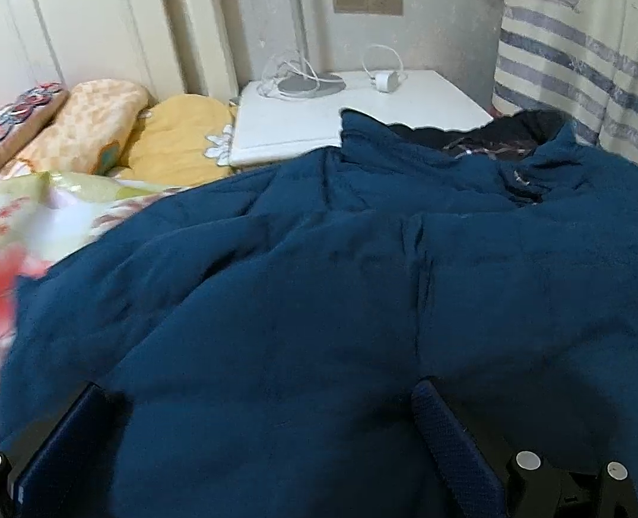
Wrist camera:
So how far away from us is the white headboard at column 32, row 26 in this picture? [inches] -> 22.5
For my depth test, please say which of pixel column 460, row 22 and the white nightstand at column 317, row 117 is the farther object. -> pixel column 460, row 22
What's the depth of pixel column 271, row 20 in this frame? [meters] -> 0.747
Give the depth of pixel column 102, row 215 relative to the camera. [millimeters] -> 234
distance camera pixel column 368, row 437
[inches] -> 3.7
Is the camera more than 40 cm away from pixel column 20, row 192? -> no
